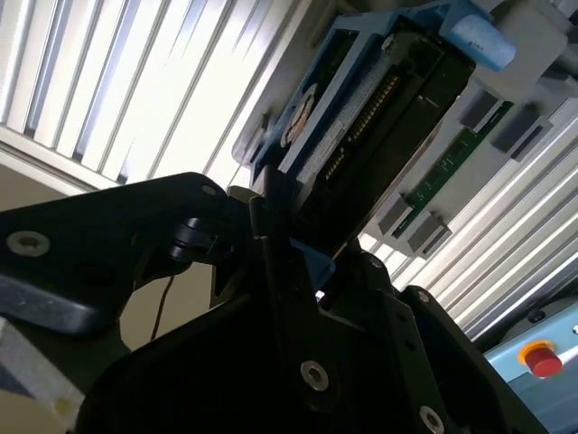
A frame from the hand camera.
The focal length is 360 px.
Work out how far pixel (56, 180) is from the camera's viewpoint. 31 centimetres.
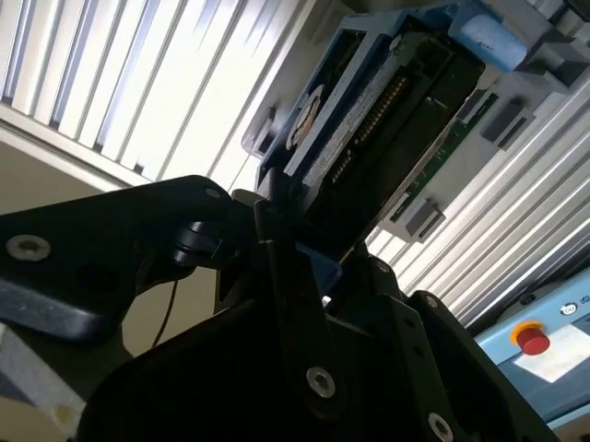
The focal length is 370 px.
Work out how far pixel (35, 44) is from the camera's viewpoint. 30 centimetres.
